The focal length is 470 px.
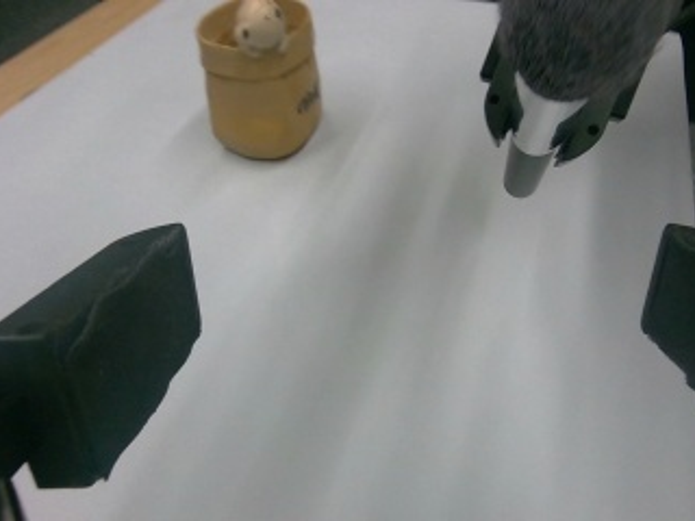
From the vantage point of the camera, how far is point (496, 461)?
200 mm

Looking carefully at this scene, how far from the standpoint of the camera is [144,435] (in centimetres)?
22.0

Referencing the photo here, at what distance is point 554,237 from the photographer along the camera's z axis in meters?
0.275

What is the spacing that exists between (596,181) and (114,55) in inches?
16.51

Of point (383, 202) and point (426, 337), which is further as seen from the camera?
point (383, 202)

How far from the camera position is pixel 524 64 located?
14.1cm

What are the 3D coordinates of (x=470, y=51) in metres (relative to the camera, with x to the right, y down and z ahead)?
(0.110, -0.187, 0.411)

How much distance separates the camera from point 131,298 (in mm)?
67

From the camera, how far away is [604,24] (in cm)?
12.3

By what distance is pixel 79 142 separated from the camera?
1.183 feet

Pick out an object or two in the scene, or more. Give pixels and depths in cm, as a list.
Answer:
- pot [257,83]: 28.8 cm
- brush [550,74]: 13.8 cm

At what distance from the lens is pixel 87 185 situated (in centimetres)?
32.9

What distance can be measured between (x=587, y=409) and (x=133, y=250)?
210mm

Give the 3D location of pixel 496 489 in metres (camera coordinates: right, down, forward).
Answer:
(0.063, 0.096, 0.193)

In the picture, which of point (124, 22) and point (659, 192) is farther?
point (124, 22)

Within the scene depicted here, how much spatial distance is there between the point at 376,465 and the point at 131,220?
0.213 meters

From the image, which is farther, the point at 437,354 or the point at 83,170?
the point at 83,170

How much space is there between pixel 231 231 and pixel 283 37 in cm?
11.7
